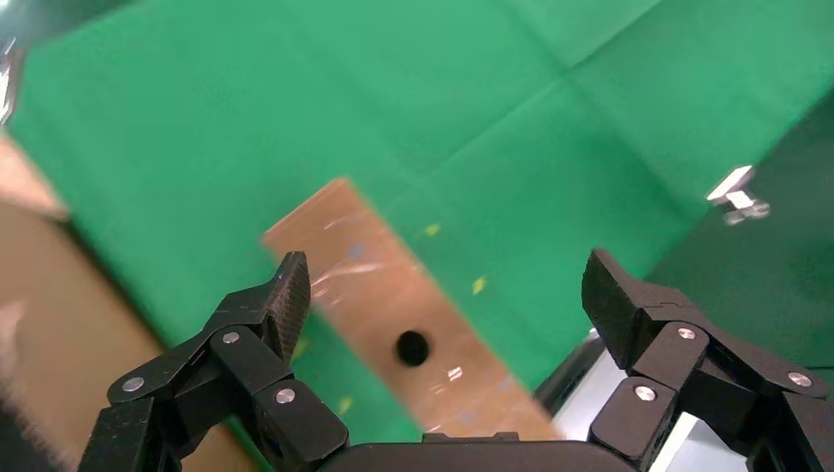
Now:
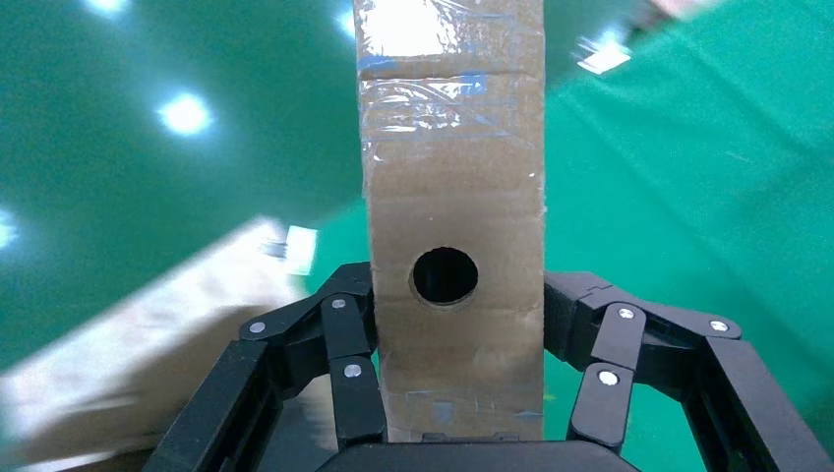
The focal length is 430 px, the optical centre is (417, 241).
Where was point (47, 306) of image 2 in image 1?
out of view
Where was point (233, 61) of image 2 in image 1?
out of view
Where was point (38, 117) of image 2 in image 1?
out of view
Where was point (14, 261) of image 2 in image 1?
out of view
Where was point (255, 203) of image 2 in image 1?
out of view
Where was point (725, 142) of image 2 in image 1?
out of view
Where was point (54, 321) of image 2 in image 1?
out of view
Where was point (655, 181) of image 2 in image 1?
out of view
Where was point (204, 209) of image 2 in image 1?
out of view
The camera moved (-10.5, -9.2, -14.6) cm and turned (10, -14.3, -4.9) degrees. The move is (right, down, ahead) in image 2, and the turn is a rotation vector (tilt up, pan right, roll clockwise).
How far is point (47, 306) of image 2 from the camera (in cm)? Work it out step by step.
Same point in image 1: out of view, so can't triangulate
Depth ≈ 56.1 cm
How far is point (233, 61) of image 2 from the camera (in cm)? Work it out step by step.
Same point in image 1: out of view, so can't triangulate
Depth ≈ 66.8 cm
